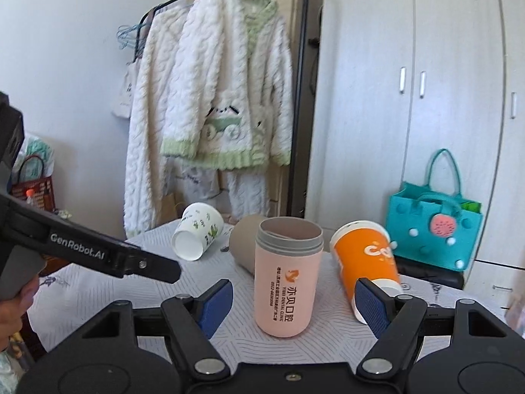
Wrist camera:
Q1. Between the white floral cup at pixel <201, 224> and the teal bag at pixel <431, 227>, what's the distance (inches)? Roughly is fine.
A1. 26 inches

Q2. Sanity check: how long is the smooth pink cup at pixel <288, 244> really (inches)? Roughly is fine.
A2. 5 inches

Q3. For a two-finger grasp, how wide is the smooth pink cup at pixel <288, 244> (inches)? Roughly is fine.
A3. 2 inches

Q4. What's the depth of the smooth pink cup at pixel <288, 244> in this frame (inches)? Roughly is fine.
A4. 9 inches

